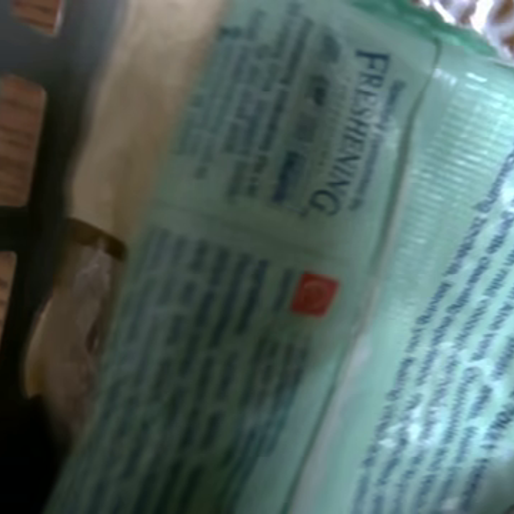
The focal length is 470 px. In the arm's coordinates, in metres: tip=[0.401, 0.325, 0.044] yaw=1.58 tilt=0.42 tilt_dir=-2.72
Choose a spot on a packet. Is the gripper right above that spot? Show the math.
Packet: pixel (411, 249)
Going straight down, the gripper lands at: (255, 422)
Error right in the picture ≈ 0.026 m
Error up in the picture ≈ 0.037 m
Picture right, in the arm's axes = (cos(yaw), sin(yaw)) = (cos(1.58), sin(1.58)) = (-0.009, 1.000)
Picture up, in the arm's axes = (-sin(yaw), cos(yaw)) = (-1.000, -0.009)
Move = error right · picture right + error up · picture up = 0.026 · (-0.009, 1.000) + 0.037 · (-1.000, -0.009) = (-0.037, 0.026) m
New position = tip + move = (0.401, 0.325) + (-0.037, 0.026) = (0.364, 0.351) m
Distance to move = √((-0.037)² + 0.026²) = 0.045 m
Lined up (within 0.02 m)? 0.045 ≥ 0.02, so no
